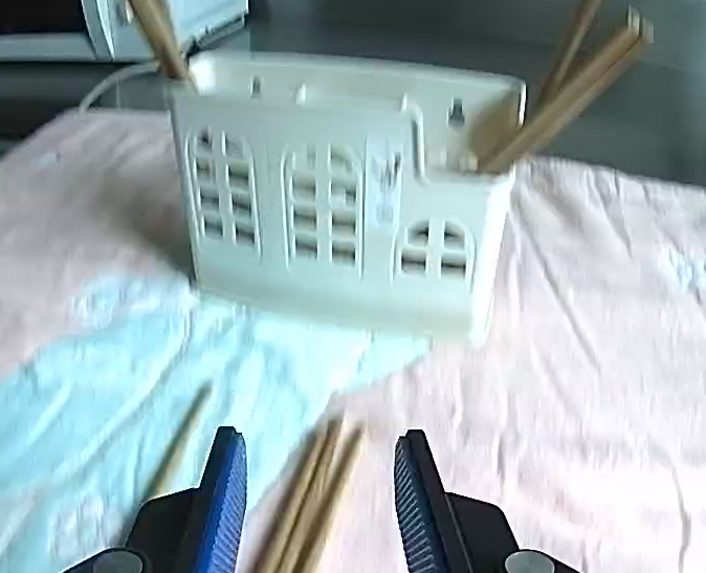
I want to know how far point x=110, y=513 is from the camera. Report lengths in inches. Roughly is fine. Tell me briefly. 11 inches.
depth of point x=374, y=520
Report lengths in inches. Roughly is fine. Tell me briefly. Estimated at 11 inches.
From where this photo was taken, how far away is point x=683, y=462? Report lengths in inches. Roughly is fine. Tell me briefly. Depth: 12 inches.
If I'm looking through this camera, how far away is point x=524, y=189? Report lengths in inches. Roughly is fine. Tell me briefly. 21 inches, roughly.
